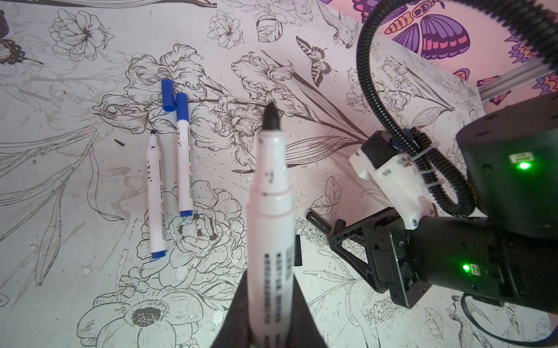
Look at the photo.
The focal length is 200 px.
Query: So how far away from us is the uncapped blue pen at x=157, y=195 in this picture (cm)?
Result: Roughly 20 centimeters
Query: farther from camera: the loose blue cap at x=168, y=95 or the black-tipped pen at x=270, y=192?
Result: The loose blue cap
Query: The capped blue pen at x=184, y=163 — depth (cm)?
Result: Roughly 22 centimeters
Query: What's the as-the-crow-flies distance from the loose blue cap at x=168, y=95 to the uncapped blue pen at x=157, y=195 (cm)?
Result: Roughly 11 centimeters
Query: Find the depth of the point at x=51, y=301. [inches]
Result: Roughly 6 inches
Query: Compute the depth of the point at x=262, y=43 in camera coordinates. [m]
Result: Roughly 0.32 meters
